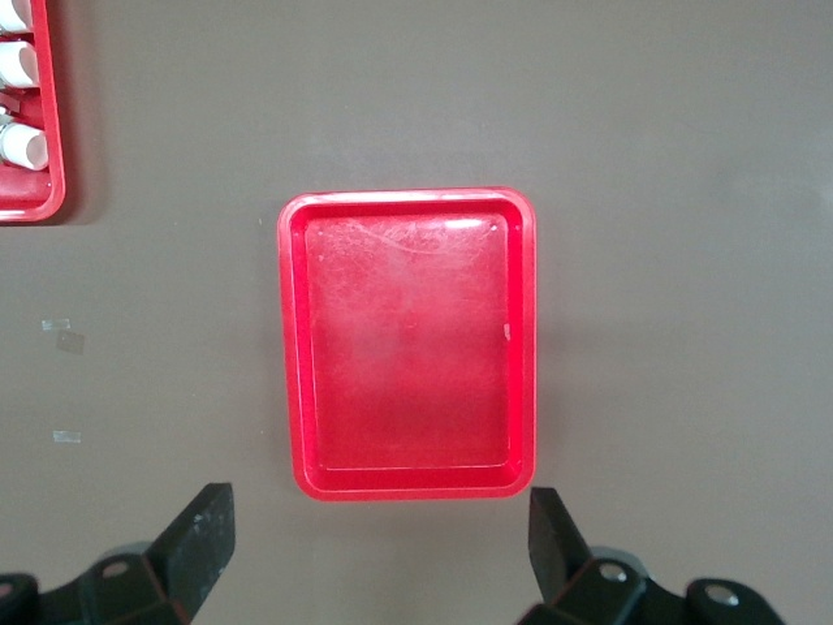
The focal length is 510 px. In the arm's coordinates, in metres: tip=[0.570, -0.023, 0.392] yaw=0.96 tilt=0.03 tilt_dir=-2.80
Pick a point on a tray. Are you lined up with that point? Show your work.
Tray: pixel (402, 352)
Spot straight below the gripper: (414, 332)
Error right in the picture ≈ -0.014 m
Error up in the picture ≈ -0.022 m
Picture right, in the arm's axes = (cos(yaw), sin(yaw)) = (cos(0.96), sin(0.96)) = (0.574, 0.819)
Picture up, in the arm's axes = (-sin(yaw), cos(yaw)) = (-0.819, 0.574)
Move = error right * picture right + error up * picture up = -0.014 * (0.574, 0.819) + (-0.022) * (-0.819, 0.574) = (0.010, -0.024) m
New position = tip + move = (0.570, -0.023) + (0.010, -0.024) = (0.580, -0.047) m
Length of the move = sqrt(0.010^2 + (-0.024)^2) = 0.026 m
Lined up (within 0.02 m)? 0.026 >= 0.02, so no
